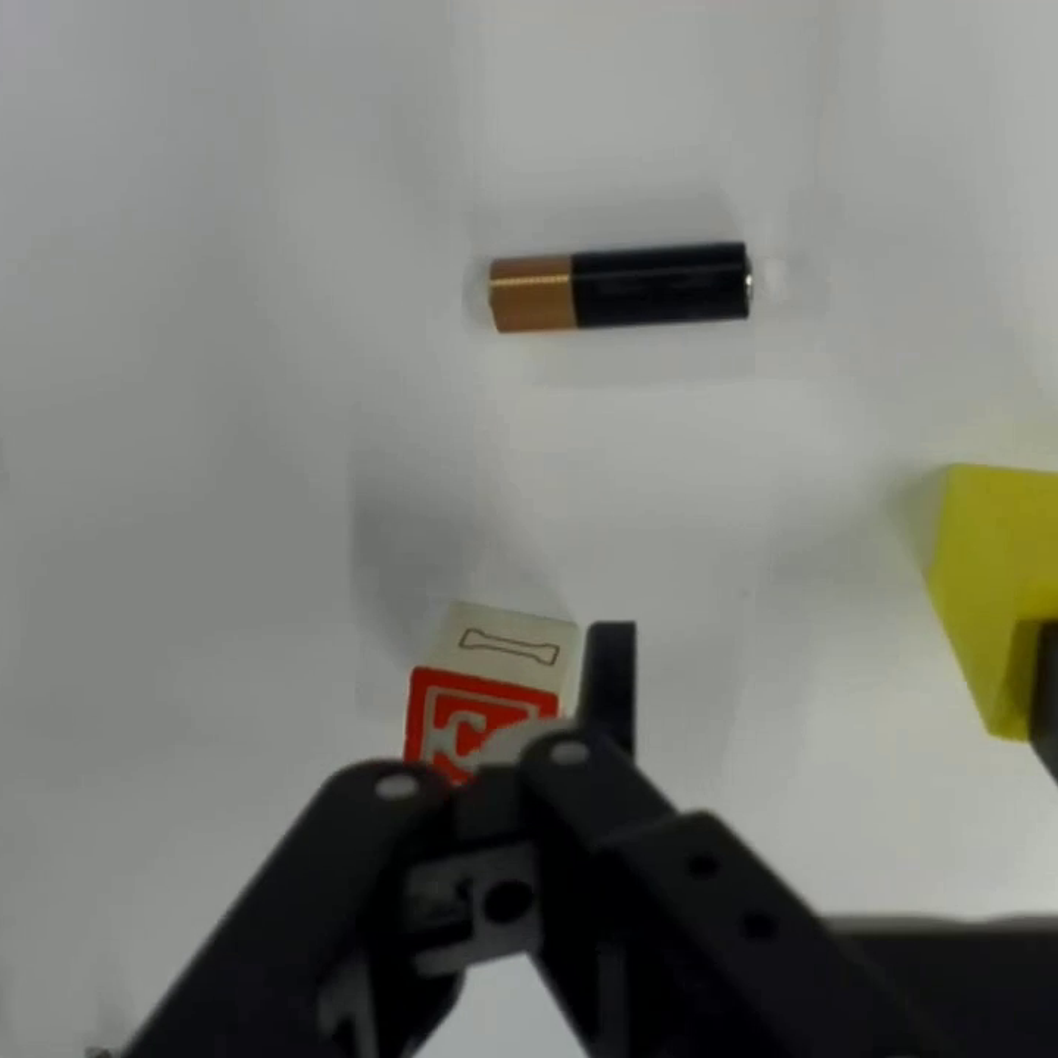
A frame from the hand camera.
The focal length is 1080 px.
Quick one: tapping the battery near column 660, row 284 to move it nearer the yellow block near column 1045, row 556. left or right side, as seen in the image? left
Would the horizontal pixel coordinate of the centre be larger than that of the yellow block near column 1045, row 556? no
